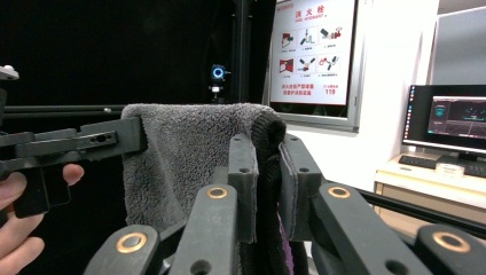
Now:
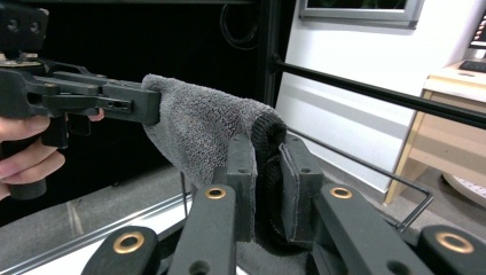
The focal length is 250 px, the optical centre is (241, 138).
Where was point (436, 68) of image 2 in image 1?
[381, 162]
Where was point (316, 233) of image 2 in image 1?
on the gripper
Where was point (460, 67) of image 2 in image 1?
[399, 161]
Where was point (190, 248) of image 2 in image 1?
on the gripper
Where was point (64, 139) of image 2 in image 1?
moved
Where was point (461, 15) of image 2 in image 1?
[389, 122]
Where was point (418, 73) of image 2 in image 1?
[368, 168]
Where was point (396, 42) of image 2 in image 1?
[345, 142]
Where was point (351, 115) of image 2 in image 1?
hidden
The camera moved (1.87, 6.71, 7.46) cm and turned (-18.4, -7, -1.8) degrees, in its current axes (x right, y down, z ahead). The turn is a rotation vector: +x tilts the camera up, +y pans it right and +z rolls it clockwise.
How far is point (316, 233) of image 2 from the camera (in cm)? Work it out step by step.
Same point in image 1: it moves with the camera, so can't triangulate
Depth ≈ 7.5 cm
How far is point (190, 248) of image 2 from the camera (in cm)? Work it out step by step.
Same point in image 1: it moves with the camera, so can't triangulate
Depth ≈ 5.0 cm
